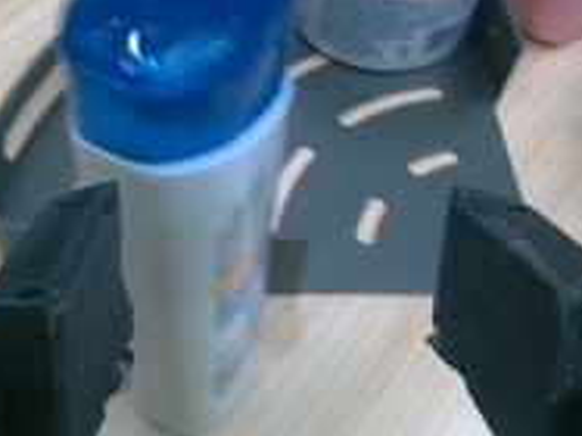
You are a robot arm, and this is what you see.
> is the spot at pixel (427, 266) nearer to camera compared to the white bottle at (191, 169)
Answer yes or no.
no
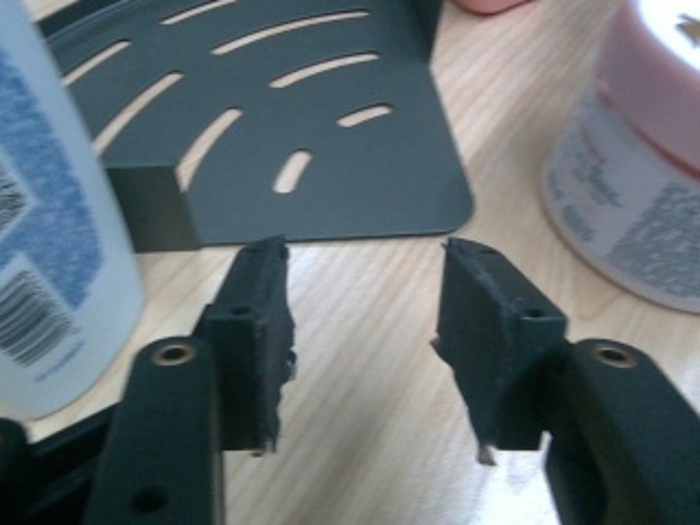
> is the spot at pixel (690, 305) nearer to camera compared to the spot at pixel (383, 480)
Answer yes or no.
no
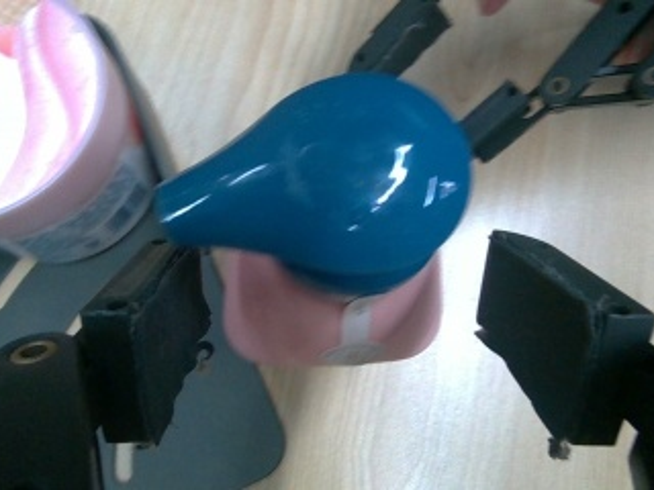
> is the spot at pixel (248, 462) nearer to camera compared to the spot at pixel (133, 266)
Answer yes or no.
no
